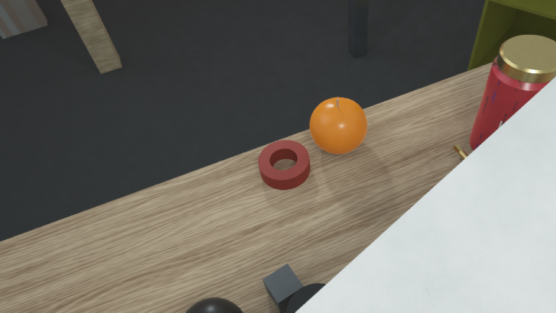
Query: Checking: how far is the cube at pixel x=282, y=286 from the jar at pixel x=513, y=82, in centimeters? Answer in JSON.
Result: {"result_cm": 28.0}
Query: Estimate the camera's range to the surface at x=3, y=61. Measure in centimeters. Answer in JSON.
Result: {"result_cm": 243.4}
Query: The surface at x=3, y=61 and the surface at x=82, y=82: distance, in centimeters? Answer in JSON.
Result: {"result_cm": 59.2}
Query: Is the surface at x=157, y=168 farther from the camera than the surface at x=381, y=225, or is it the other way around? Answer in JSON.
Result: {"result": "surface at x=157, y=168"}
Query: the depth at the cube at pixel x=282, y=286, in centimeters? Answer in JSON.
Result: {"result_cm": 39.7}
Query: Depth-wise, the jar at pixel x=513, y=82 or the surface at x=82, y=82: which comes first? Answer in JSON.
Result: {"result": "jar at pixel x=513, y=82"}
